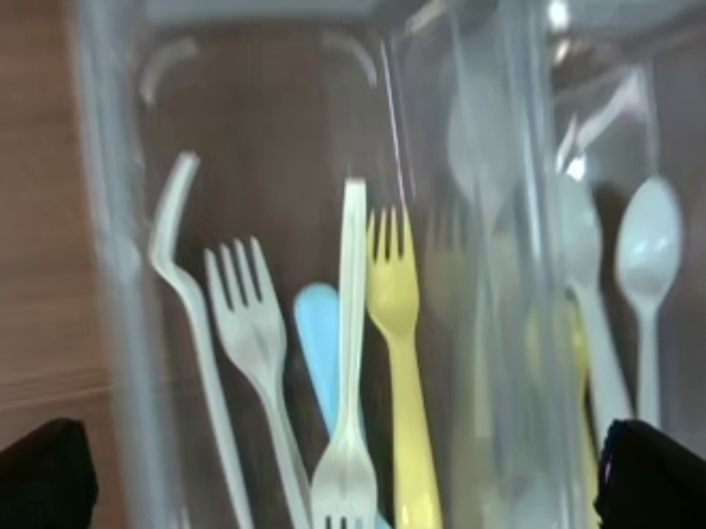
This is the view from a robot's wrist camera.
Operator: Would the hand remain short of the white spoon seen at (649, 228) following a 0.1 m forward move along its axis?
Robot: Yes.
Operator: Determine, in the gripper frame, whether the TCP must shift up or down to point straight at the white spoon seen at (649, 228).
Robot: Down.
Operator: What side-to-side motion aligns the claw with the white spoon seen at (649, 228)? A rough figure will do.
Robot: Right: 6 in.
